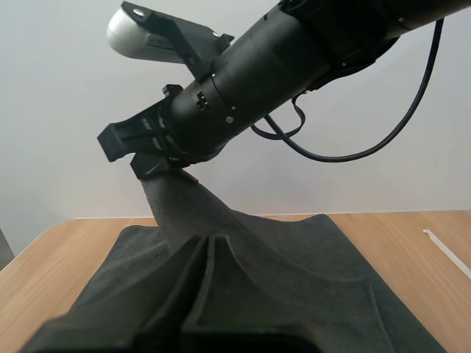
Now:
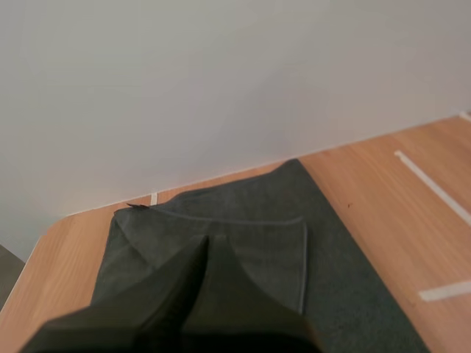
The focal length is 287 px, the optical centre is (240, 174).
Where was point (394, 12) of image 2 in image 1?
[436, 94]
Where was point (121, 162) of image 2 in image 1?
hidden
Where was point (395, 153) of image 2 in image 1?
[424, 230]
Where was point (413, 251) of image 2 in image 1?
[443, 332]
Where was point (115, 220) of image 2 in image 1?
[123, 232]
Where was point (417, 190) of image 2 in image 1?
[448, 270]
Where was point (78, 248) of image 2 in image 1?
[77, 250]
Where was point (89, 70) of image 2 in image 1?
[149, 83]
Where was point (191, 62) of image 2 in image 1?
hidden
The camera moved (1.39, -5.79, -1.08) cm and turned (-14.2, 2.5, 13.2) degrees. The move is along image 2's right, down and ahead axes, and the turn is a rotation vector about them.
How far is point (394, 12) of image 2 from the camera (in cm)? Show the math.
Match in image 1: (436, 94)
Lens distortion: small
Without the rotation = (436, 94) rotated by (14.2, -2.5, -13.2) degrees = (408, -34)
Disparity in y = -34 - 12 = -46 px
Pixels from centre = -34 - 174 = -208 px
Depth = (focal length * move down - pixels from centre * move ahead) / disparity = (287 * (-5.79) - (-208) * (-1.08)) / (-46) = (-1661.73 - 224.64) / (-46) = -1886.37 / (-46) = 41.0 cm
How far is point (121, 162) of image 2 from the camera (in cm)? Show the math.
Match in image 1: hidden, so can't triangulate
Depth by eye ~ 49.8 cm
